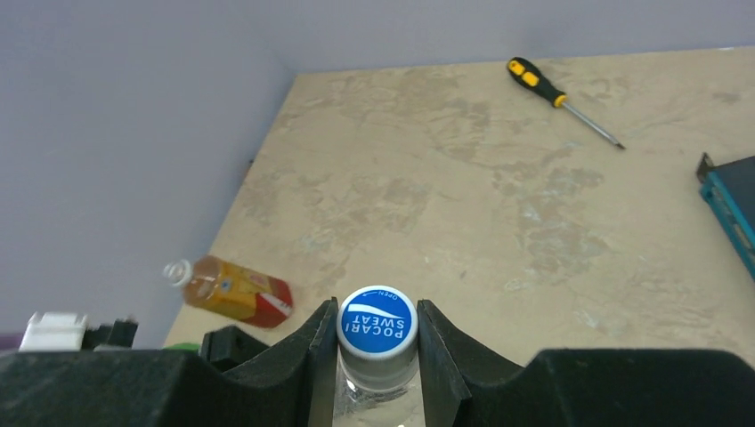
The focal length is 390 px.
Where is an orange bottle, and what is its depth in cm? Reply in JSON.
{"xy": [223, 288], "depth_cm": 46.5}
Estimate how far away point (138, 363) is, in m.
0.033
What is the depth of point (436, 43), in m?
0.602
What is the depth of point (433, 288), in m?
0.480
